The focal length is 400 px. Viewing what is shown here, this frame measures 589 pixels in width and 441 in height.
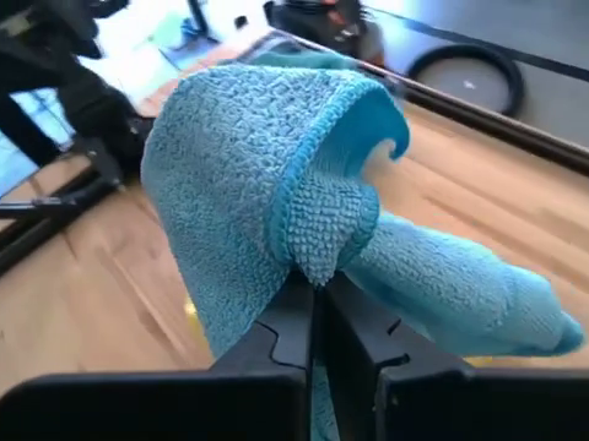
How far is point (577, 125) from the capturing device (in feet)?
5.34

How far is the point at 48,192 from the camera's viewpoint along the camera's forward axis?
69.6cm

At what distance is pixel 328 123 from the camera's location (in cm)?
10.5

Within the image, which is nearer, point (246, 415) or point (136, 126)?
point (246, 415)

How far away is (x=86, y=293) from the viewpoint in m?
0.56

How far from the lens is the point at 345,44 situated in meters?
1.44

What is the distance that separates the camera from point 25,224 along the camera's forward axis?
2.107 ft

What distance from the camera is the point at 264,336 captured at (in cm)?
6.8

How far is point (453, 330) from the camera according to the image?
13.0 centimetres

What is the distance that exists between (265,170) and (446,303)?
0.07m

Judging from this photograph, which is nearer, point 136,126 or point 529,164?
point 529,164

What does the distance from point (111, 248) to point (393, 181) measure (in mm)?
430

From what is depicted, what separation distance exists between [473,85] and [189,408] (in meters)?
2.12

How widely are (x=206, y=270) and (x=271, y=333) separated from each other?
6.4cm

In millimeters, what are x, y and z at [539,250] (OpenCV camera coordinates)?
(276, 34, 453)

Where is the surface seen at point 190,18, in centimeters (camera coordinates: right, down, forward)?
(-74.3, -144.6, 280.9)

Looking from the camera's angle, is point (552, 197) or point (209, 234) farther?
point (552, 197)

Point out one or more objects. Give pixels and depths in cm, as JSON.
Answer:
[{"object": "teal towel", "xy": [288, 208], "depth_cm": 9.9}]
